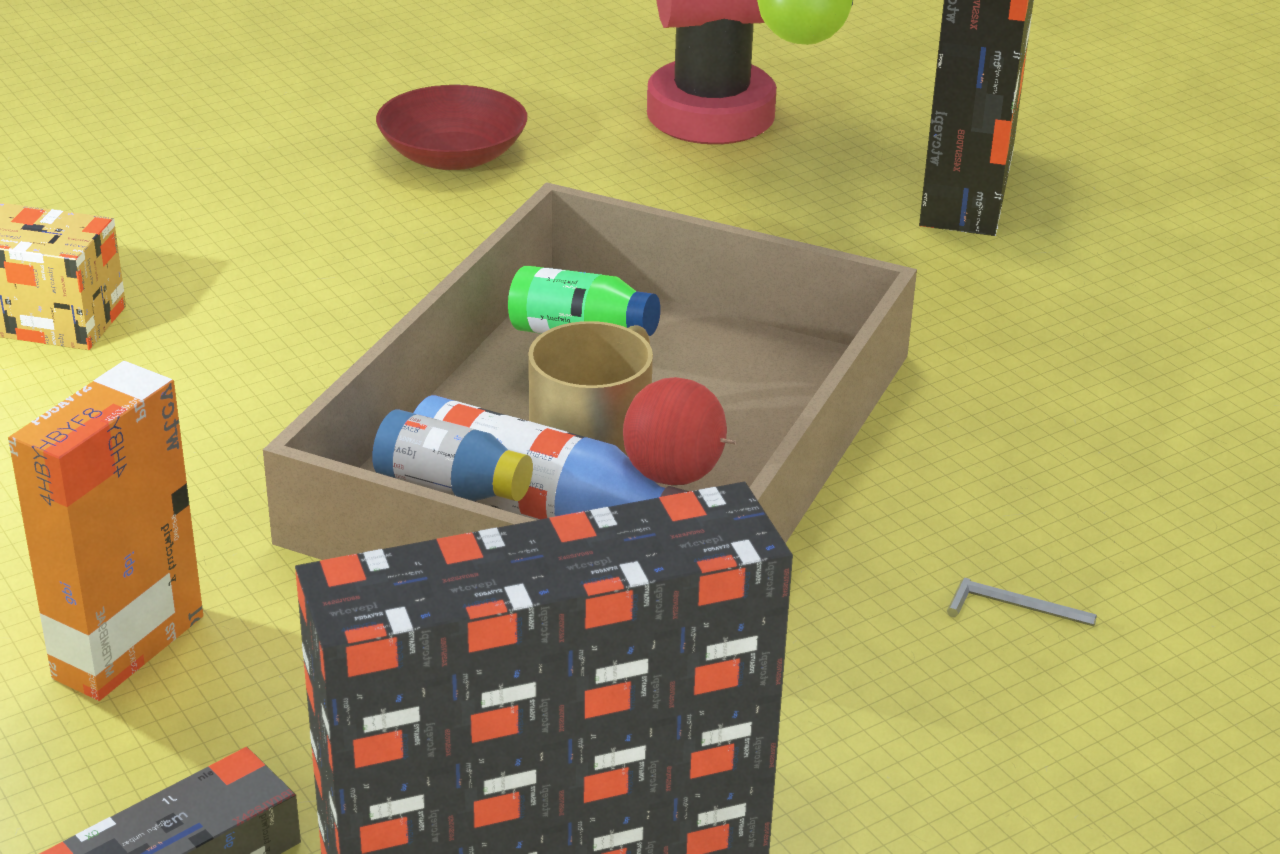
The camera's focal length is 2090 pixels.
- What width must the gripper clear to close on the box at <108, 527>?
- The real width of the box at <108, 527> is roughly 10 cm.
